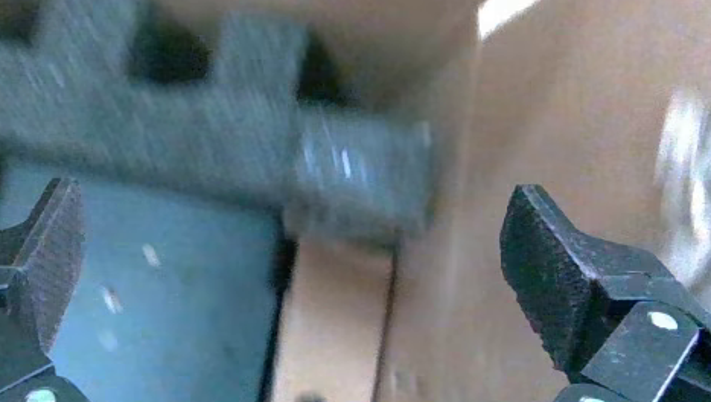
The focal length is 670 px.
Prompt: Would the box near (335, 325) be more than 600 millimeters from the camera in this shot? Return a boolean.
Response: false

Prompt: What depth would a depth sensor at the camera report for the surface at (145, 64) in mm? Leave out the unit.
Response: 300

Prompt: What's the camera depth reading for the surface at (110, 293) in mm? Leave out the unit.
Response: 336

Prompt: Kindly provide the distance between the surface at (69, 102) and the box near (335, 325). Give it in mm. Leave out the unit.
Response: 170

Prompt: Distance, the surface at (96, 207) to the surface at (163, 361) in mm? Leave out the unit.
Response: 88

Prompt: Estimate how far from the lens the surface at (69, 102) is. Give it in mm. Leave out the unit.
Response: 276

